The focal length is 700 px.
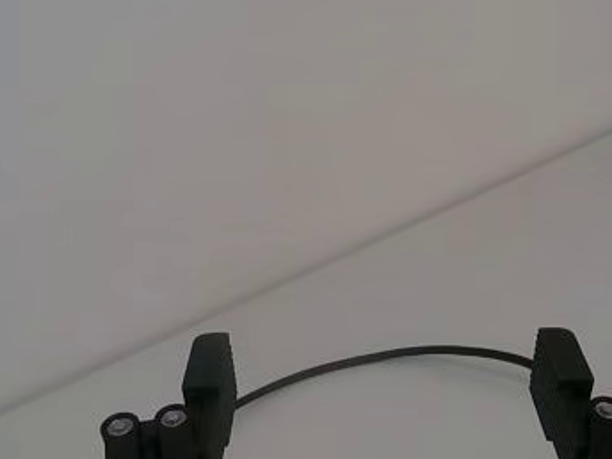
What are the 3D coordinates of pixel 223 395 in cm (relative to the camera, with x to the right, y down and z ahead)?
(-1.8, 3.8, 15.7)

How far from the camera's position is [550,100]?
1.883 feet

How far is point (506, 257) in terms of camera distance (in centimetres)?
45.3

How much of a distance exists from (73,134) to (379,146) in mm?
209

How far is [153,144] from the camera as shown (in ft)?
1.377

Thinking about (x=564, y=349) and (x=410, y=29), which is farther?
(x=410, y=29)

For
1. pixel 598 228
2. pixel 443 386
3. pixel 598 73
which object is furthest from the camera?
pixel 598 73

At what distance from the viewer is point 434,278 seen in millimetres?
451

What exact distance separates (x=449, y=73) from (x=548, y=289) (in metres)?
0.190

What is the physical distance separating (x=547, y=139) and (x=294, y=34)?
0.255 meters

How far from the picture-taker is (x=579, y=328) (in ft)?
1.207

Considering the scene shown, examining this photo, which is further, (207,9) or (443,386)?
(207,9)

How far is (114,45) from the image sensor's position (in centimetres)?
39.5

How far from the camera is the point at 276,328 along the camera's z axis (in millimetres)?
435

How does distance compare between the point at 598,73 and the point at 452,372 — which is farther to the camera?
the point at 598,73

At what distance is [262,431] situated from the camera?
14.12 inches

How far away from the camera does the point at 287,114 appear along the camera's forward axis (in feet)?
1.508

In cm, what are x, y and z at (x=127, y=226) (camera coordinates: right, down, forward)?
(-10.5, -0.1, 42.5)

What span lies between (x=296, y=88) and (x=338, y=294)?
13.5 cm

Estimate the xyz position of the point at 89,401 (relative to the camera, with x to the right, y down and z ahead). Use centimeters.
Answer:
(-12.8, 10.3, 41.9)

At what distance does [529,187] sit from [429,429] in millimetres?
268

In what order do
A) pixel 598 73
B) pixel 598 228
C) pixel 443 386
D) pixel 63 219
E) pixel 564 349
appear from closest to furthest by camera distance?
pixel 564 349
pixel 443 386
pixel 63 219
pixel 598 228
pixel 598 73

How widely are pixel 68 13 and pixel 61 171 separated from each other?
0.082 meters
